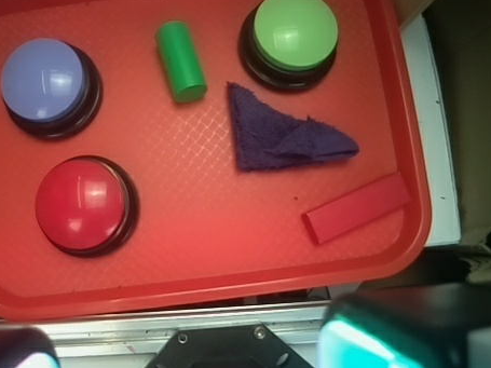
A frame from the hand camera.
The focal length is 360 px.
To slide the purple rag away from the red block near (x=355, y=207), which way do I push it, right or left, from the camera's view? Left.
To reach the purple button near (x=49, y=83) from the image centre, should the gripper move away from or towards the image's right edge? Away from.
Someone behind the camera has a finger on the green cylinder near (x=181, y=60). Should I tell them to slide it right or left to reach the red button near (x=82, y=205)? Left.
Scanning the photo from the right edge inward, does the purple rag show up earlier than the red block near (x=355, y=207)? No.
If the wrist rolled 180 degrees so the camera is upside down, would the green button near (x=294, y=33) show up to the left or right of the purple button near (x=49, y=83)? Left.
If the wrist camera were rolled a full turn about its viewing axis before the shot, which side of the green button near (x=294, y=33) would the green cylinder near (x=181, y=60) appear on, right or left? Left.
